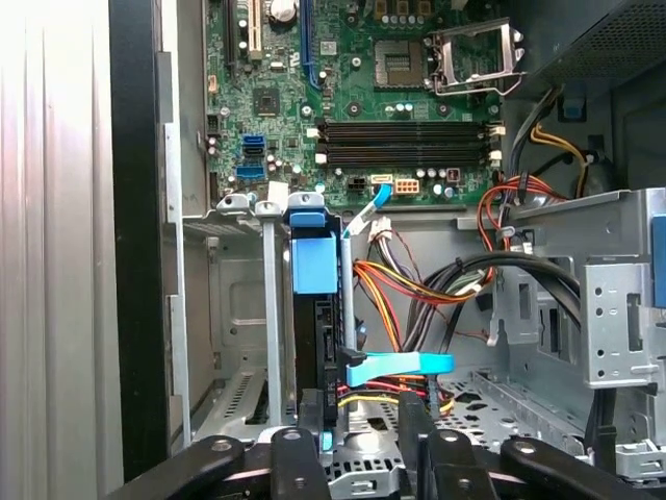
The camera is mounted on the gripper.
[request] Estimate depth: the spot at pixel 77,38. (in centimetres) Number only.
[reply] 34.5
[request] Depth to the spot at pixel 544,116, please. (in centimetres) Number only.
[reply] 33.5
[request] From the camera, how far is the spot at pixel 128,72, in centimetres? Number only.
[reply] 17.6
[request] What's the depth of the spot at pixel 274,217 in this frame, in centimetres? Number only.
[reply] 19.9
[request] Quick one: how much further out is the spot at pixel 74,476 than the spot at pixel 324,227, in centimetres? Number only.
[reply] 13.9
